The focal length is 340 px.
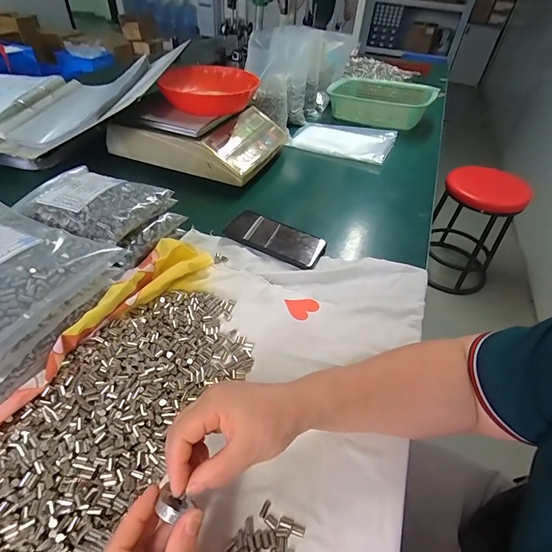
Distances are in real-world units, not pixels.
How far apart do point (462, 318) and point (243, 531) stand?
59.71 inches

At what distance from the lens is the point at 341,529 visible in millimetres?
284

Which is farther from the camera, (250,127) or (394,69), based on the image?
(394,69)

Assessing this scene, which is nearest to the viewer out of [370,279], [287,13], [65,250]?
[65,250]

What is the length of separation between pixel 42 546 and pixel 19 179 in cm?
71.3

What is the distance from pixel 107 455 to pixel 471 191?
146.9cm

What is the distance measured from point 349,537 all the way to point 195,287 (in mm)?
333

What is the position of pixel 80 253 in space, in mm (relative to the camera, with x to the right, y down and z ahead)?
(-222, -26, 382)

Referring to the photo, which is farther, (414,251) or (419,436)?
(414,251)

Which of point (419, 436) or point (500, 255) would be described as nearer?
point (419, 436)

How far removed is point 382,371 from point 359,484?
0.337 ft

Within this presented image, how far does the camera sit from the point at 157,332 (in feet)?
1.32

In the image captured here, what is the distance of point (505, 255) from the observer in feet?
5.47

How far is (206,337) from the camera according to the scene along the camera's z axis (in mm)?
415

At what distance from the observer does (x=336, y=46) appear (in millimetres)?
1037

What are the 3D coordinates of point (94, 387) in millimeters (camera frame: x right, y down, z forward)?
(-184, 113, 340)

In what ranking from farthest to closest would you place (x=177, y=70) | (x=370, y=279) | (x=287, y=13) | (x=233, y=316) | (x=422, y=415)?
(x=287, y=13) > (x=177, y=70) > (x=370, y=279) > (x=233, y=316) > (x=422, y=415)

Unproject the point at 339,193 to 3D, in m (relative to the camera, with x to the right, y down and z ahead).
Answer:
(0.161, -0.208, 0.849)

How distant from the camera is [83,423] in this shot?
0.32 meters

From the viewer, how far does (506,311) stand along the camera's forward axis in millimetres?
1529

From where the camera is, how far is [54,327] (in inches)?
14.24

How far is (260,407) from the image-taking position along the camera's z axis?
25.8 centimetres

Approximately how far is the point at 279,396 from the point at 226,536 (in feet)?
0.41
